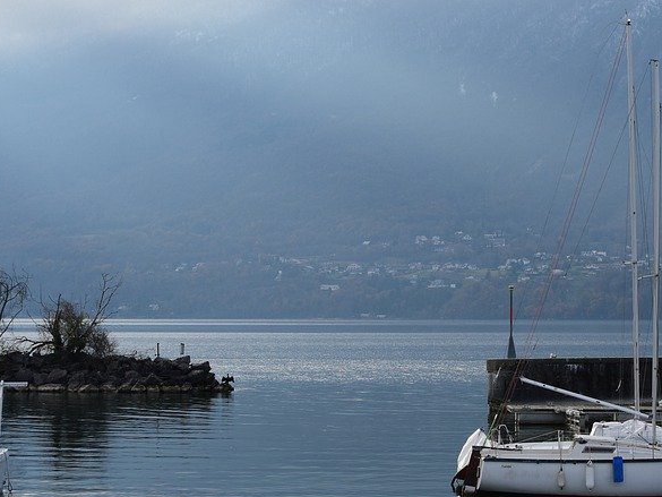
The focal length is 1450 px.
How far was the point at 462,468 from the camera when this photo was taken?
139 feet

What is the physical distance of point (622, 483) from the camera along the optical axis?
41039 millimetres

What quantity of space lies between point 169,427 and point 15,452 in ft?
39.2

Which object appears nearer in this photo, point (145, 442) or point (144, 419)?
point (145, 442)

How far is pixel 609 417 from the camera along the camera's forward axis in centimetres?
6949

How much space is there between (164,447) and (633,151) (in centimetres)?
2242

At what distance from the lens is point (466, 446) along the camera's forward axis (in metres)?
42.8

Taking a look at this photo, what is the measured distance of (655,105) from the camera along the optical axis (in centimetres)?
4896

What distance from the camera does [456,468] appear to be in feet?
161

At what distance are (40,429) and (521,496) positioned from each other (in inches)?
1200

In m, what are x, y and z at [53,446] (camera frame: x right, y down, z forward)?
(-10.83, 7.77, 58.60)

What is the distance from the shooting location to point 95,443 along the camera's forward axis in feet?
197

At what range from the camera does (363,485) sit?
46616 millimetres

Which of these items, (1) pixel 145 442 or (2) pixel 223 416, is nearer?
(1) pixel 145 442

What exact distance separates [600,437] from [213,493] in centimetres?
1184

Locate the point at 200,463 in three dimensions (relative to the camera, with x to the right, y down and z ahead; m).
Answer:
(-4.63, 7.73, 53.13)

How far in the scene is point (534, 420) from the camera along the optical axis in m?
70.3

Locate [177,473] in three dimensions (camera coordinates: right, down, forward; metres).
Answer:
(-5.14, 7.58, 49.85)

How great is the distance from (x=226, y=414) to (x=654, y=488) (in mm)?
37271

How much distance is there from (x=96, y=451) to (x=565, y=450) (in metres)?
22.3
